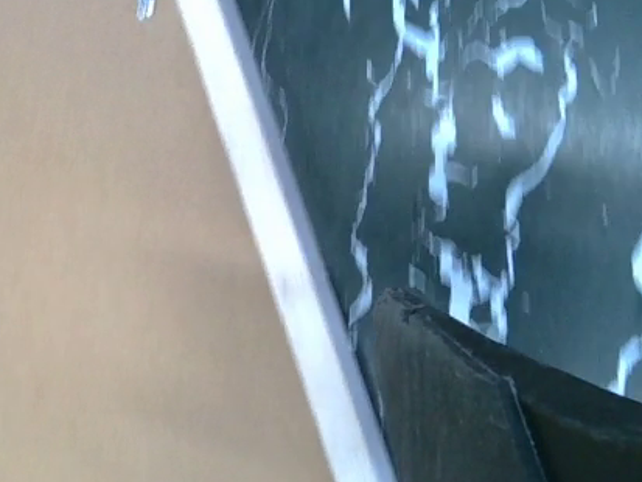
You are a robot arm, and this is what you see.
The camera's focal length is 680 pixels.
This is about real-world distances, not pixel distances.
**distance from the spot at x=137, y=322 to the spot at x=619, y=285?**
Approximately 17.7 cm.

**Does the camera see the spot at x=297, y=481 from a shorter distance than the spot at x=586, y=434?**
No.

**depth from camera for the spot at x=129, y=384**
Approximately 27.7 cm.

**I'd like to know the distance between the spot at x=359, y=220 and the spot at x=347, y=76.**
Approximately 5.3 cm.

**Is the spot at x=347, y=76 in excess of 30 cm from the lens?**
No.

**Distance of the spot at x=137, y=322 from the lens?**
Approximately 27.4 cm.

